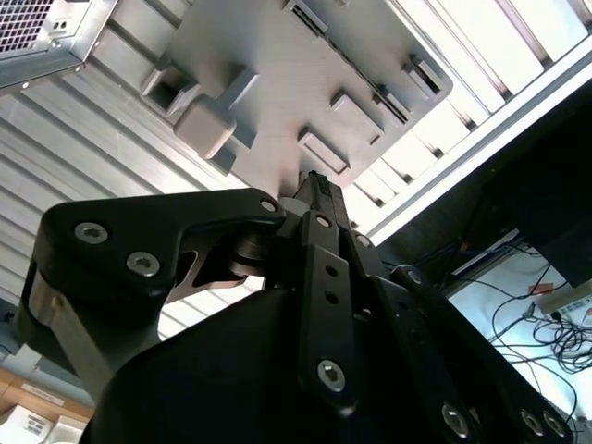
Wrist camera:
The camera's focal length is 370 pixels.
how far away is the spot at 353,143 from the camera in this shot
It's roughly 363mm from the lens.
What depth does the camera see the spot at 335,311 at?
The depth is 83mm.
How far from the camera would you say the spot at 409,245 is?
Maybe 1444mm.
